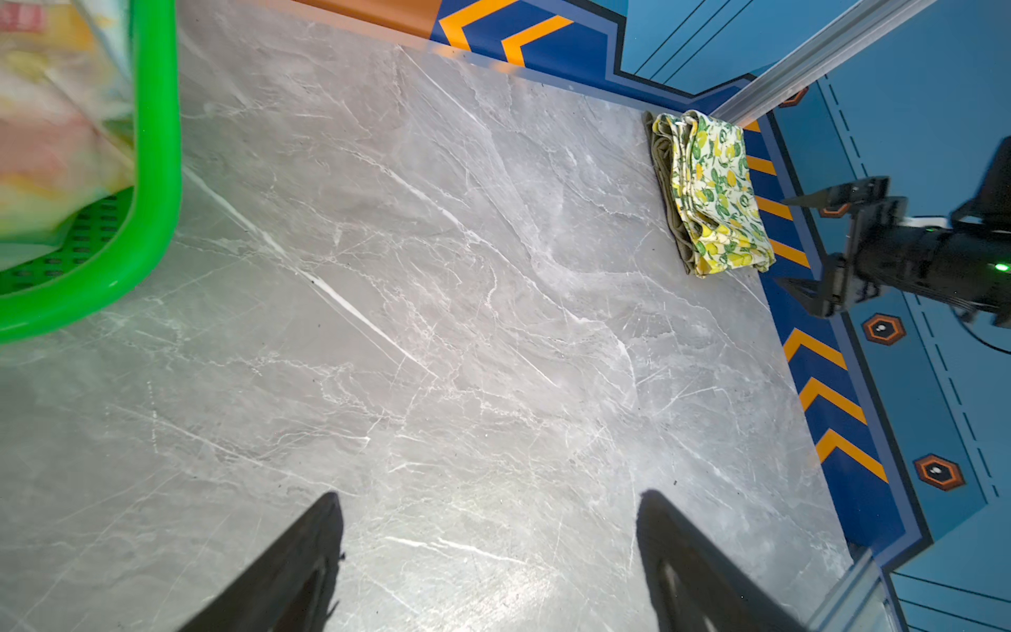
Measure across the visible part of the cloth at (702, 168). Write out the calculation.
Actual size ~ 21.3 cm
Edge pixels: (688, 111), (728, 268)
Size in the image = sqrt((728 - 688)**2 + (268 - 111)**2) = 162 px
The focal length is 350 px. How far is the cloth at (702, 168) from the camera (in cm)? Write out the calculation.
Distance from the camera = focal length * actual size / size in the image = 350 * 21.3 / 162 = 46.0 cm
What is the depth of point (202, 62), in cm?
27.4
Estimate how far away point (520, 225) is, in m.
0.386
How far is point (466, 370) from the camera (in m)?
0.316
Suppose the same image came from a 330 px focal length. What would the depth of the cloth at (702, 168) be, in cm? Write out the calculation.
Distance from the camera = focal length * actual size / size in the image = 330 * 21.3 / 162 = 43.4 cm
